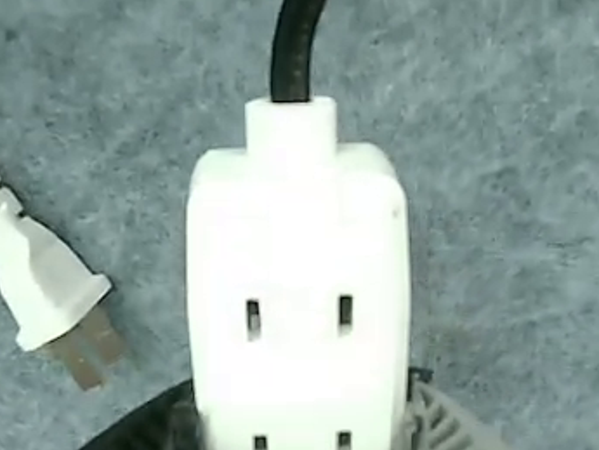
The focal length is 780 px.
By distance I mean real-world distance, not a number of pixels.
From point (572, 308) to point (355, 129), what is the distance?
6.6cm

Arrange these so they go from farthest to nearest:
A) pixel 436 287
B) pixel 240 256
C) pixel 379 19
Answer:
pixel 436 287 → pixel 379 19 → pixel 240 256

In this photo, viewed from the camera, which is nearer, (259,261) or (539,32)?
(259,261)

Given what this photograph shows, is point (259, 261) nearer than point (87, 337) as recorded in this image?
Yes

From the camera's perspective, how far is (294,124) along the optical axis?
0.104m

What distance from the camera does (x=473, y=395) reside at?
0.623 feet

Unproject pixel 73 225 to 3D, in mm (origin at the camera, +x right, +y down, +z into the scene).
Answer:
(-49, 0, 169)

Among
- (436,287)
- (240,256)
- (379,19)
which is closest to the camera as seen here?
(240,256)

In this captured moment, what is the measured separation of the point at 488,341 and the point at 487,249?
0.024 meters

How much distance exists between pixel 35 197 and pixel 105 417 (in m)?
0.059

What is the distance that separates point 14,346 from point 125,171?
5.3cm

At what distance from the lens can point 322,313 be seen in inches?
4.26

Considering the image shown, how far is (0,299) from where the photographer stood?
175mm

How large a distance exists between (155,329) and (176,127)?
0.160ft

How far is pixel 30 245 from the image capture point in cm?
15.7

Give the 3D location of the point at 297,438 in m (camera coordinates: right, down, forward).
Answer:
(0.000, 0.032, 0.116)

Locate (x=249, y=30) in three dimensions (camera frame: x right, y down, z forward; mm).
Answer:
(-10, -37, 153)

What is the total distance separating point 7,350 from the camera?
18.0 centimetres

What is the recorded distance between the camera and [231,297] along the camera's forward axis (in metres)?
0.108

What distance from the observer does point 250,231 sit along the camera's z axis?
10.5 centimetres

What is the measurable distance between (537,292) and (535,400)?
3.0 centimetres

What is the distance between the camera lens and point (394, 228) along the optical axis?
10.5 cm

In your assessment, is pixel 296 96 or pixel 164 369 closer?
pixel 296 96
